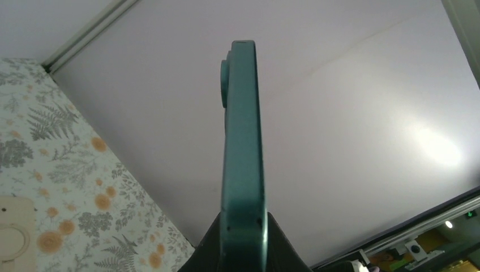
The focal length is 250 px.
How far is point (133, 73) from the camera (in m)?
0.69
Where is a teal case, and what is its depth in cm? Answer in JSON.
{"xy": [244, 235], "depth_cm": 5.8}
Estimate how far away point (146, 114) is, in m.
0.72
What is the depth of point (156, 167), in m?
0.77
